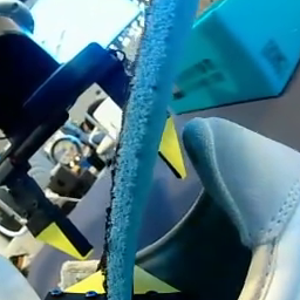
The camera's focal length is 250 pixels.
Query: What's the front-to-back distance from the point at (217, 61) to the point at (182, 75), relative to the camera?
A) 19.9 cm B) 37.7 cm C) 10.5 cm
Result: C)
Query: What's the front-to-back distance from the point at (78, 232) to the point at (149, 229), relative to the camera?
A) 2.6 cm B) 8.9 cm C) 4.8 cm D) 16.6 cm
Result: D)
Query: What's the front-to-back distance from the point at (29, 141) to the point at (210, 17), relative to the camera?
A) 18.8 cm B) 10.4 cm
Result: B)
Query: I'd like the distance from the camera to the point at (243, 110).
A) 6.3 cm B) 20.0 cm C) 11.2 cm D) 35.7 cm
Result: D)
